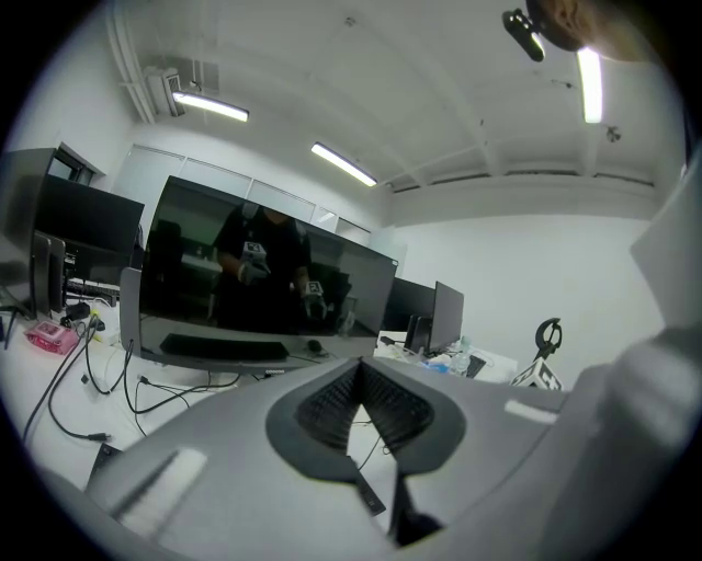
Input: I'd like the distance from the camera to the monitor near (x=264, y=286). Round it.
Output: 0.3 m
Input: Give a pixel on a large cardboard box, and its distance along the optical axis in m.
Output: I can't answer that: there isn't a large cardboard box in the photo.
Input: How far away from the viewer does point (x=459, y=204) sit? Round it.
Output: 2.5 m
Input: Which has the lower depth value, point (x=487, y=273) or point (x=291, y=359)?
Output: Point (x=291, y=359)
